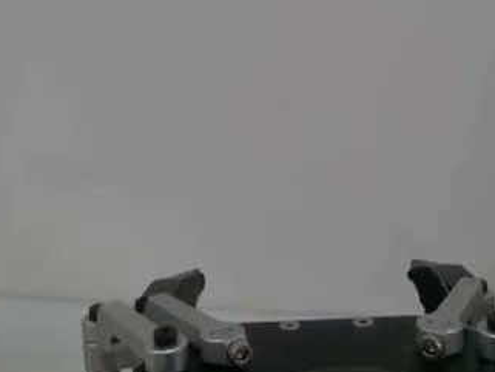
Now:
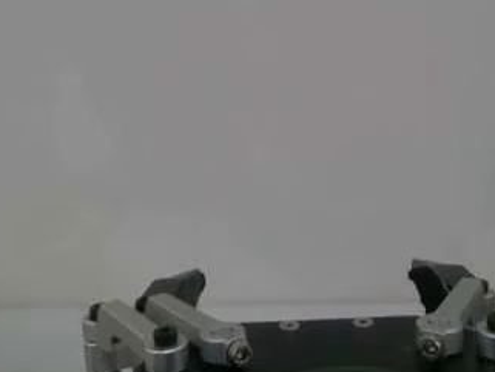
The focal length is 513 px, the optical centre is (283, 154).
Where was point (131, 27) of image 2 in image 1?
[106, 9]
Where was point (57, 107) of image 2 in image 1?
[18, 84]
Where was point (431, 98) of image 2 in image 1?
[405, 114]
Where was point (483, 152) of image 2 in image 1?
[452, 174]
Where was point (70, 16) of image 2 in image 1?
out of view
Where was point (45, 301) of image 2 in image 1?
out of view
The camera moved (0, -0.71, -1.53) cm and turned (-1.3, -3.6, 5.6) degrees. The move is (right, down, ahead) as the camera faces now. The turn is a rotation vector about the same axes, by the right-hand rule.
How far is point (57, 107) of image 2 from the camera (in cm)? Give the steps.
In image 1: (18, 84)
Lens distortion: small
With the camera's turn undone = (18, 84) rotated by (1.3, 3.6, -5.6) degrees = (51, 98)
Disparity in y = 98 − 107 = -9 px, too small to triangulate
Depth ≈ 52.3 cm
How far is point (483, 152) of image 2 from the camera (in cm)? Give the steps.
In image 1: (452, 174)
Lens distortion: small
With the camera's turn undone = (452, 174) rotated by (1.3, 3.6, -5.6) degrees = (489, 144)
Disparity in y = 144 − 152 = -8 px, too small to triangulate
Depth ≈ 50.8 cm
